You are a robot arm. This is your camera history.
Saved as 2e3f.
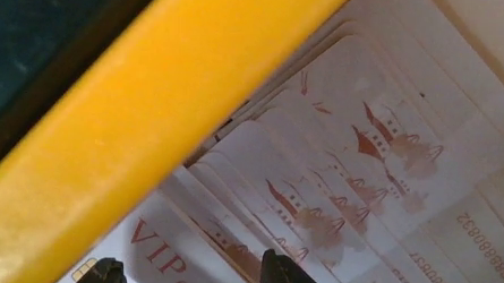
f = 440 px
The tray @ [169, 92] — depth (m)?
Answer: 0.045 m
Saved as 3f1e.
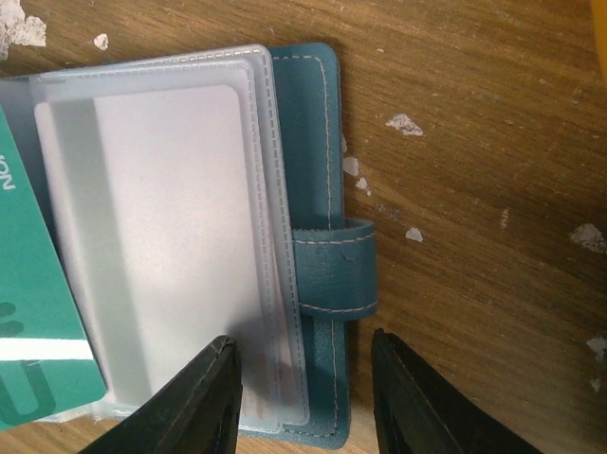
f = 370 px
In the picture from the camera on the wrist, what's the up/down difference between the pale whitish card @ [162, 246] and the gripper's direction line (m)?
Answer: up: 0.028 m
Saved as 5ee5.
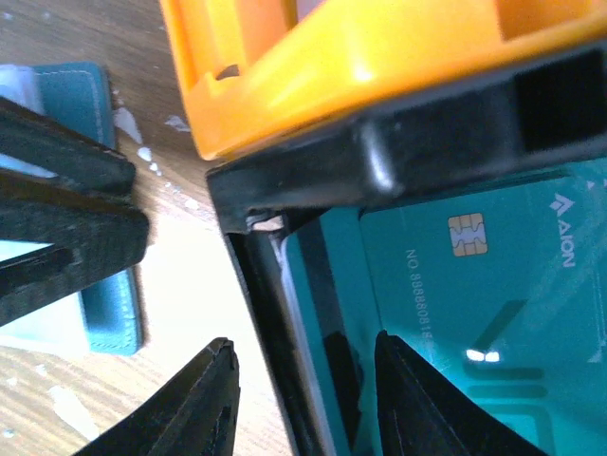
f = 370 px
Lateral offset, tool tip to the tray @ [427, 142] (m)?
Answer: right: 0.011 m
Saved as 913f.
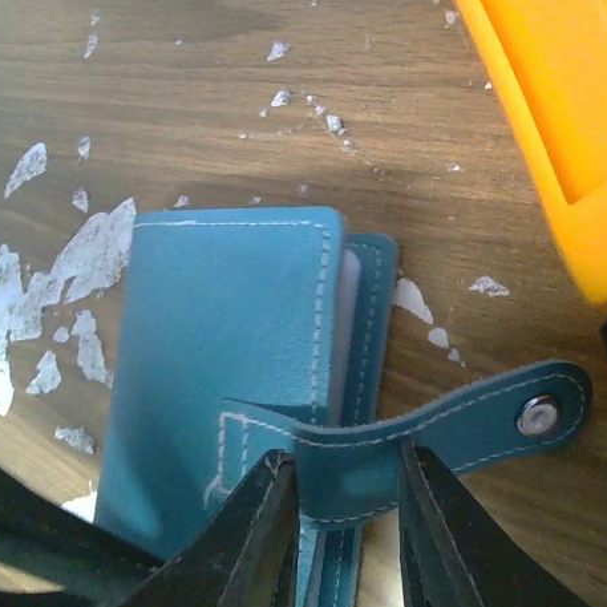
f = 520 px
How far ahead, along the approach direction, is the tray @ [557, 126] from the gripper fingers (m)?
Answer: 0.011 m
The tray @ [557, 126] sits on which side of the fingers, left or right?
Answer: right
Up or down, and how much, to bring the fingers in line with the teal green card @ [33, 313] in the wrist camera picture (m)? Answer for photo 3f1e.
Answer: up: 0.008 m
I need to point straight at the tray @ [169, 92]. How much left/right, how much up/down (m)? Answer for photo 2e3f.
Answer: left: 0.003 m; up: 0.055 m
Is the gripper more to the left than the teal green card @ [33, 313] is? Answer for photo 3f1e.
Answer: nope
